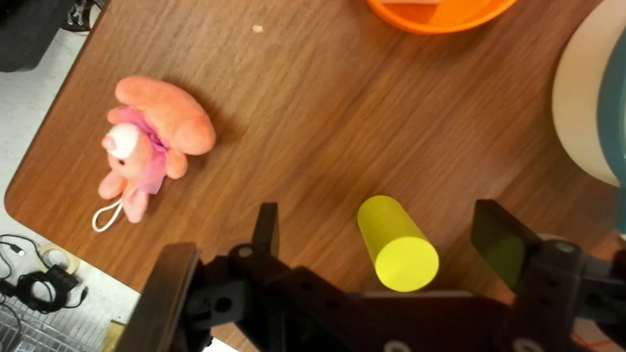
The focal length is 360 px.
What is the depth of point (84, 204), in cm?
22.9
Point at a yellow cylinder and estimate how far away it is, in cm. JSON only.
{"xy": [403, 253], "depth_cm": 16.4}
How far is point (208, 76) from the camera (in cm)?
20.6
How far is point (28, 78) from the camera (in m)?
0.930
